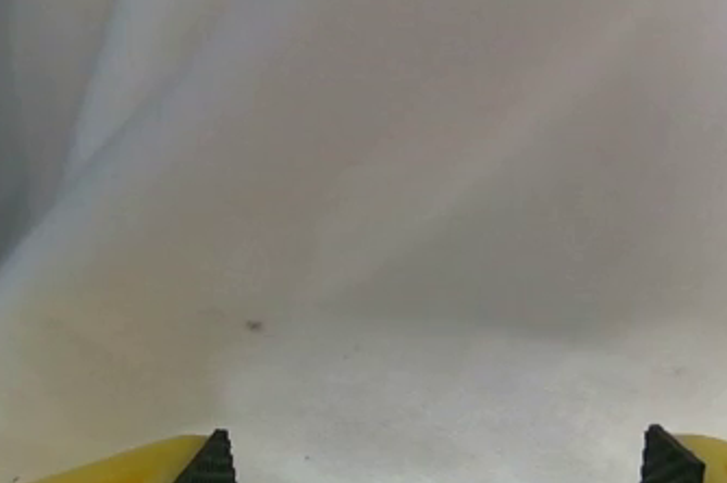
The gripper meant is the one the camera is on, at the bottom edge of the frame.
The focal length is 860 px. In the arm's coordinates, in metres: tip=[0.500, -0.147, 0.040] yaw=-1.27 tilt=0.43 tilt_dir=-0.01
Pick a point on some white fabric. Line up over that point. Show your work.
White fabric: pixel (506, 183)
Going straight down, the gripper lands at: (418, 421)
Error right in the image ~ 0.012 m
Error up in the image ~ 0.031 m
Image right, in the arm's axes = (cos(yaw), sin(yaw)) = (cos(-1.27), sin(-1.27)) = (0.296, -0.955)
Image up, in the arm's axes = (-sin(yaw), cos(yaw)) = (0.955, 0.296)
Move = error right * image right + error up * image up = 0.012 * (0.296, -0.955) + 0.031 * (0.955, 0.296) = (0.033, -0.002) m
Goal = tip + move = (0.500, -0.147) + (0.033, -0.002) = (0.533, -0.149) m
Length of the move = sqrt(0.033**2 + (-0.002)**2) = 0.033 m
Lined up before moving (within 0.02 m)? 0.033 >= 0.02, so no
